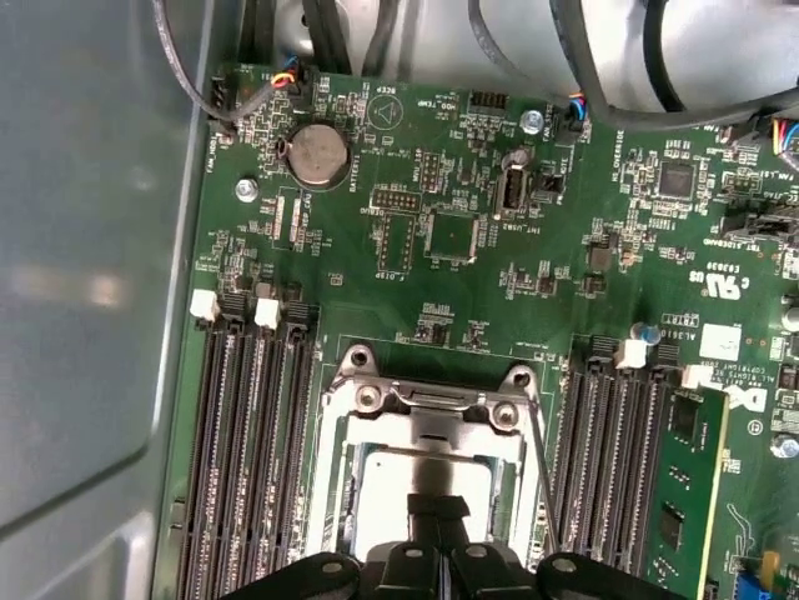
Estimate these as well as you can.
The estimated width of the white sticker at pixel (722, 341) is 14 millimetres.
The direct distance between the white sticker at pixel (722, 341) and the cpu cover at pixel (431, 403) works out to 102 millimetres.
